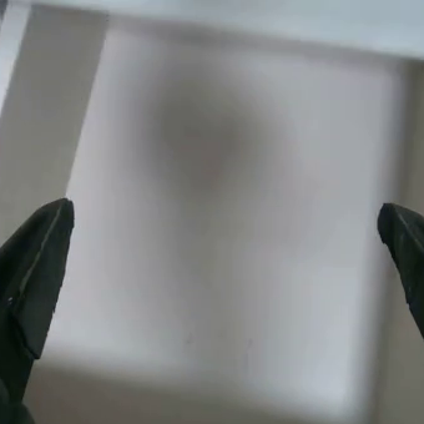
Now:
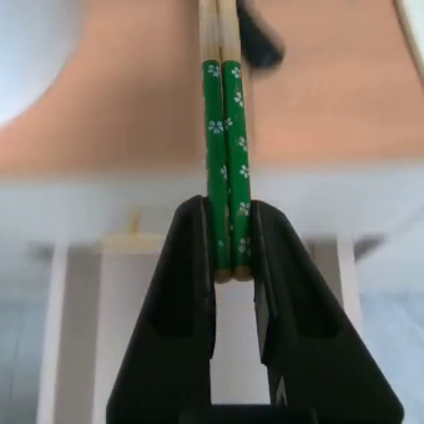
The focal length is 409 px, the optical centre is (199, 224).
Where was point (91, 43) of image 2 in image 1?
out of view
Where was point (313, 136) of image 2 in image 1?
out of view
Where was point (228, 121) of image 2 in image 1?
out of view
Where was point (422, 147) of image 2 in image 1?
out of view
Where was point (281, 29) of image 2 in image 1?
out of view
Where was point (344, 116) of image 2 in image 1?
out of view
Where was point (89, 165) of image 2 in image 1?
out of view
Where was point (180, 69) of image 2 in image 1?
out of view
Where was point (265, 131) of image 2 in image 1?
out of view
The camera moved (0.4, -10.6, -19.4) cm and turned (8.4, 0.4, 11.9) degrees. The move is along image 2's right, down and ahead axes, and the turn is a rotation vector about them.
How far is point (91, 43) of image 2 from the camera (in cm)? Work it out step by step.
In image 1: out of view, so can't triangulate
Estimated depth ≈ 24.2 cm
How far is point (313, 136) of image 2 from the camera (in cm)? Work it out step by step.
In image 1: out of view, so can't triangulate
Estimated depth ≈ 20.9 cm
